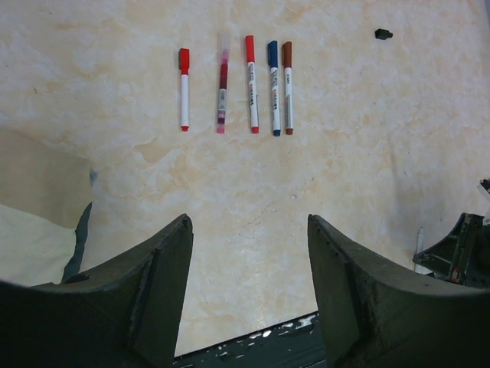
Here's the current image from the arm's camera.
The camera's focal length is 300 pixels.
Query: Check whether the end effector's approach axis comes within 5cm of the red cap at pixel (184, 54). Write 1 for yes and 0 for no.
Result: 0
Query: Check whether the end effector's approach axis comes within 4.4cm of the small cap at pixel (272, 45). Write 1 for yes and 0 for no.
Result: 0
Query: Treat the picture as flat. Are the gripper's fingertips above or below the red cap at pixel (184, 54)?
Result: below
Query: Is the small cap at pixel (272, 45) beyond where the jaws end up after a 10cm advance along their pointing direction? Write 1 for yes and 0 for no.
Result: 1
